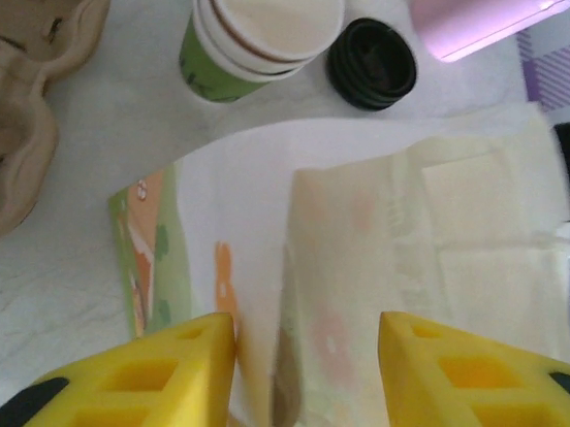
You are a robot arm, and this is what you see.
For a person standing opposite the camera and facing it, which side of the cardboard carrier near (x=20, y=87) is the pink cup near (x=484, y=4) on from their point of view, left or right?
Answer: left
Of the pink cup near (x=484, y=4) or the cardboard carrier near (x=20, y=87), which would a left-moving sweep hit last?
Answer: the cardboard carrier
